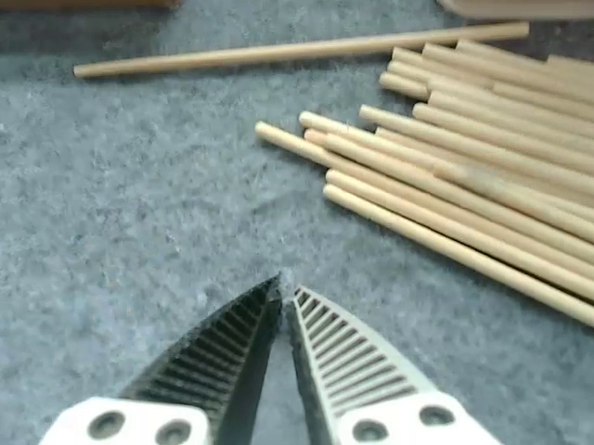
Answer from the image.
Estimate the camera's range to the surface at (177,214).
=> 169 mm.
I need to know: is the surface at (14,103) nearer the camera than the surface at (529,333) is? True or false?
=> False.
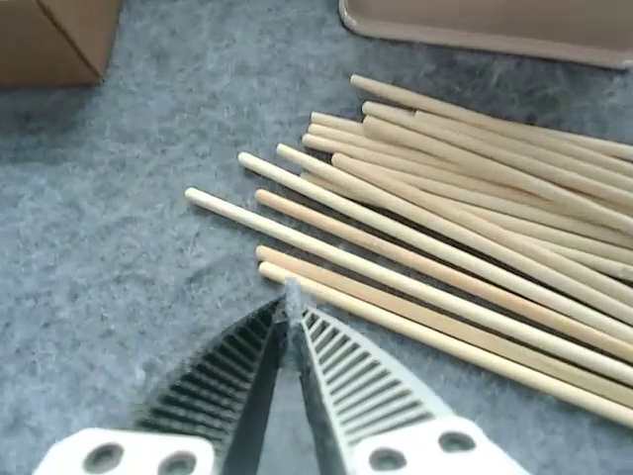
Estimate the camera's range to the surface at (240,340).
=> 107 mm.
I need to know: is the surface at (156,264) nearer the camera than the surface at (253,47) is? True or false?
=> True.
